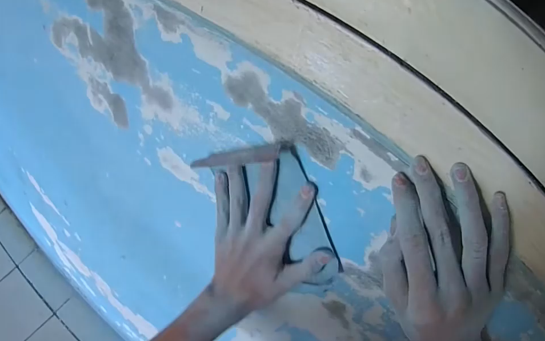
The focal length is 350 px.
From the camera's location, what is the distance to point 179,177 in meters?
0.37

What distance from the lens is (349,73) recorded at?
0.21 meters

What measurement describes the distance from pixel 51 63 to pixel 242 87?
331mm

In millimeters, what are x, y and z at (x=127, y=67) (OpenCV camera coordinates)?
(-143, -107, 322)

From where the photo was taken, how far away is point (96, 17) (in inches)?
12.03

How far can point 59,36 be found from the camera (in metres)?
0.36

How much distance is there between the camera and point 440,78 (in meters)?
0.18

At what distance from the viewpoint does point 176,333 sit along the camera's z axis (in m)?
0.32

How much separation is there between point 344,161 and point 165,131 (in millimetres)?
189

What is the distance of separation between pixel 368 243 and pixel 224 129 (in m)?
0.15

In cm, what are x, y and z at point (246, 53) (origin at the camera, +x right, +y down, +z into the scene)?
(-1.7, -8.4, 24.2)

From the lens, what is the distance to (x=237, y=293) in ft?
1.08

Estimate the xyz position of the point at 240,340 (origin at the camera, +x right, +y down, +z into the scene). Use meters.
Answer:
(-0.048, 0.276, 0.524)

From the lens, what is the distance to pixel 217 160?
11.76 inches

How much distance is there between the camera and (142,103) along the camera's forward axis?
1.113 ft

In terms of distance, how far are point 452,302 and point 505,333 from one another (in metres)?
0.11
